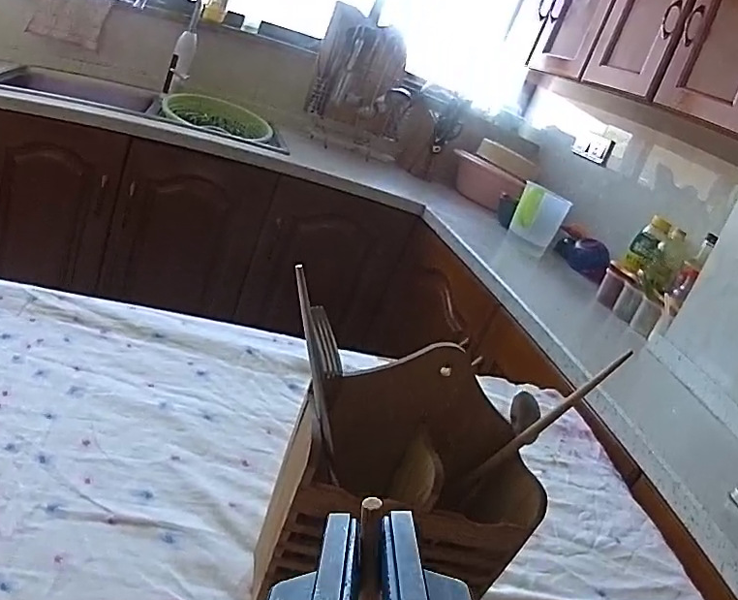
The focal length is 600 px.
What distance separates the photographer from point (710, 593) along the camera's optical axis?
514 millimetres

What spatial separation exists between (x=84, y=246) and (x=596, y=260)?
49.54 inches

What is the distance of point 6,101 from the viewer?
1089 millimetres

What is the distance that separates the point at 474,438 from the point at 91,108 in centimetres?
118.3

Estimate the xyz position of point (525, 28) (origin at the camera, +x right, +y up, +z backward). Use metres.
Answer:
(0.490, 0.874, -1.724)

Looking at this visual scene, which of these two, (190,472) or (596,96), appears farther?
(596,96)

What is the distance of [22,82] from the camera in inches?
54.14

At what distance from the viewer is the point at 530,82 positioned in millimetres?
2107

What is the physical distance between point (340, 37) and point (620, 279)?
3.302 ft

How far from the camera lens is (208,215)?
1338 mm

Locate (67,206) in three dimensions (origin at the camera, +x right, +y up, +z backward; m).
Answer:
(-0.682, 0.229, -1.233)

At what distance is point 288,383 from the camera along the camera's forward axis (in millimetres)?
587

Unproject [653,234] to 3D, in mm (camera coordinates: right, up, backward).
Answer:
(697, 179, -1356)

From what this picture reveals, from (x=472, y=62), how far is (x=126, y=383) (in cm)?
187.1

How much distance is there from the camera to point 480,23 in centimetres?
195.2

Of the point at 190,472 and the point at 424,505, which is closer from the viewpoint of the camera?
the point at 424,505

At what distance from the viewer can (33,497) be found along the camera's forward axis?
1.105 ft

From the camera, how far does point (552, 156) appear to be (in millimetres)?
1960

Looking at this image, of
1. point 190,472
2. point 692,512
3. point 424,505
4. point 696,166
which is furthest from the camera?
point 696,166

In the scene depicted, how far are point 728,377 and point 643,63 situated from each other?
29.21 inches

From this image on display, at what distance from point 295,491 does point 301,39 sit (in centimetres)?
178.7

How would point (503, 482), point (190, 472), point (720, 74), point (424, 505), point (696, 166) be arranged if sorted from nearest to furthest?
point (424, 505), point (503, 482), point (190, 472), point (720, 74), point (696, 166)

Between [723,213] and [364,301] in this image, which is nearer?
[723,213]
